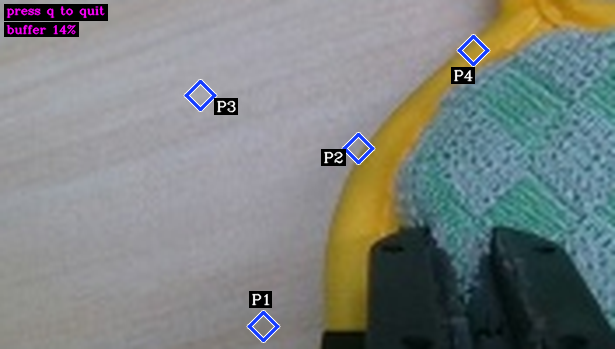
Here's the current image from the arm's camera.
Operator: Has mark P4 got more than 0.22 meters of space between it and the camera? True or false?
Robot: false
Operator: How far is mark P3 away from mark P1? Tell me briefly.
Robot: Roughly 0.046 meters.
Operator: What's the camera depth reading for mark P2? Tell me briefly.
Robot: Close to 0.144 meters.
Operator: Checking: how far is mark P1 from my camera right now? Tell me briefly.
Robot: 0.137 meters, roughly.
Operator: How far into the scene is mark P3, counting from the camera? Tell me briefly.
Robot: Looks like 0.152 meters.
